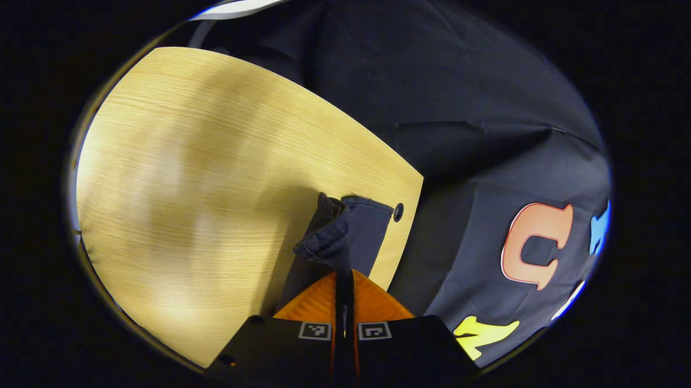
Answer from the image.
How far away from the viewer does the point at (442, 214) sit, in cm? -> 45.5 cm
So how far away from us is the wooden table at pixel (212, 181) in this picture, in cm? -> 14.1 cm
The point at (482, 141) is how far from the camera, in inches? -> 16.1 in
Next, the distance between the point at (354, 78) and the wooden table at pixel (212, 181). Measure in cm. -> 57.1 cm
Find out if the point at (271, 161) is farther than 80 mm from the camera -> yes
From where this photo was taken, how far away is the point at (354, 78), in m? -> 0.490 m
